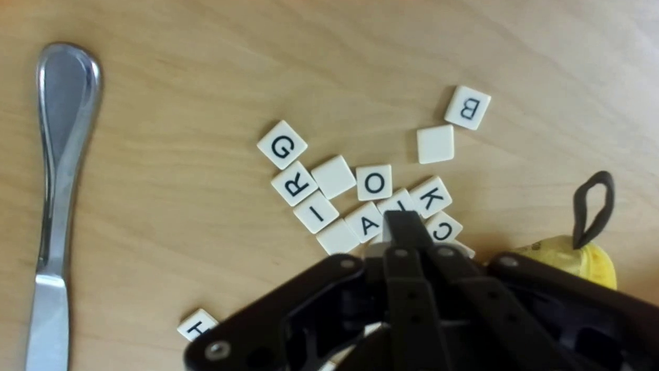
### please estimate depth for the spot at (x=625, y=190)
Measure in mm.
222 millimetres.

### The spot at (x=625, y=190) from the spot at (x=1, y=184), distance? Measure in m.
0.334 metres.

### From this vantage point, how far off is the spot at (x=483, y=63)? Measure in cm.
19.1 centimetres.

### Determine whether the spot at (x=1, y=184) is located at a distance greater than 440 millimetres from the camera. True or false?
False.

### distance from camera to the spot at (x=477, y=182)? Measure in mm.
212 millimetres.

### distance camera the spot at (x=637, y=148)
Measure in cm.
21.4 centimetres.

